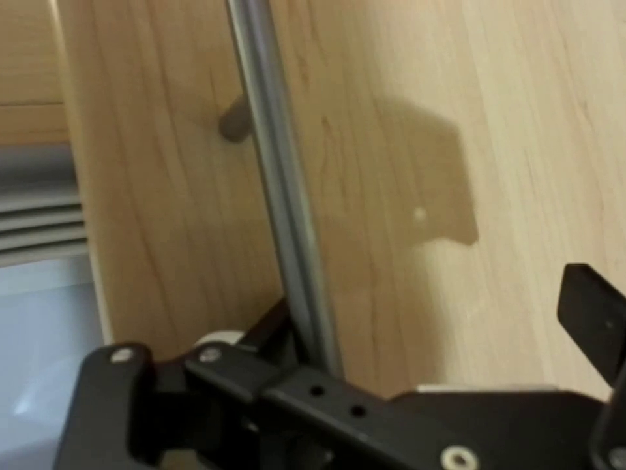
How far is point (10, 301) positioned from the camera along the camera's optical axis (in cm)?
40.6

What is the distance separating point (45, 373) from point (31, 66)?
0.997 ft

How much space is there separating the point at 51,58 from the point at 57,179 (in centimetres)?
5.1

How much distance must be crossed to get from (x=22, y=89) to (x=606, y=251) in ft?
1.006

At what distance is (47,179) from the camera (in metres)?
0.220

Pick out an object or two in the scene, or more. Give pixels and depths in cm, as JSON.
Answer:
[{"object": "slim silver bar handle", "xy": [285, 187], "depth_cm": 12.8}]

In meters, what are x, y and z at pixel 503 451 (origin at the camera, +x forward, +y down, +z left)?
(0.080, 0.037, -0.033)

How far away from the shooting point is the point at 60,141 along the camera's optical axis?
0.652 feet

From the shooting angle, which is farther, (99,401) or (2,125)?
(2,125)

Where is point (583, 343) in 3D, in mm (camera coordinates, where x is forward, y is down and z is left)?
(140, 33, -82)

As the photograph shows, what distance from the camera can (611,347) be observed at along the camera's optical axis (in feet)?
0.410

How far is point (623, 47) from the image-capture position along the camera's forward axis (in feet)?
1.014

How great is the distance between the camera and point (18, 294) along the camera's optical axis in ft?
1.337

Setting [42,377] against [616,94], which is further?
[42,377]

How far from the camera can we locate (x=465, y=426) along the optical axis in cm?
8.6

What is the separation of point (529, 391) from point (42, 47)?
0.694 ft

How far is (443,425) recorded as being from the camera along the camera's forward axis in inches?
3.00

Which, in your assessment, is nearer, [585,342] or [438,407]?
[438,407]
